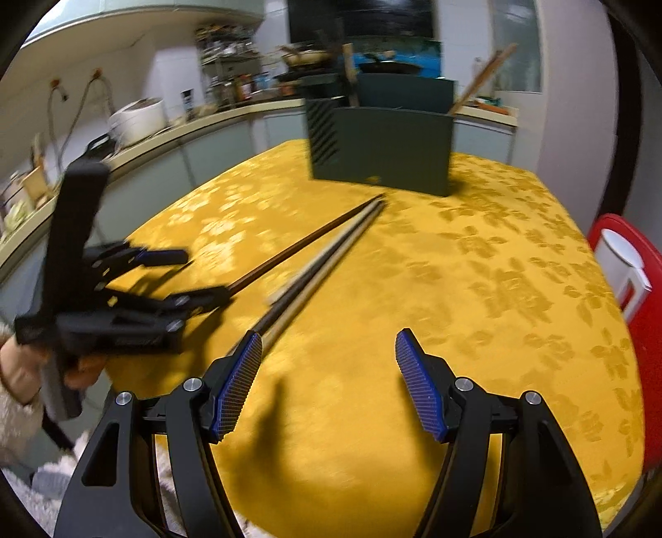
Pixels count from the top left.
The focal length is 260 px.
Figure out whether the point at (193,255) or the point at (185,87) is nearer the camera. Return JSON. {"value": "point at (193,255)"}
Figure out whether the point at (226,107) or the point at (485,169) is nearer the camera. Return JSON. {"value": "point at (485,169)"}
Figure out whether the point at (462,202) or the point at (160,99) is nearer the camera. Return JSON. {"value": "point at (462,202)"}
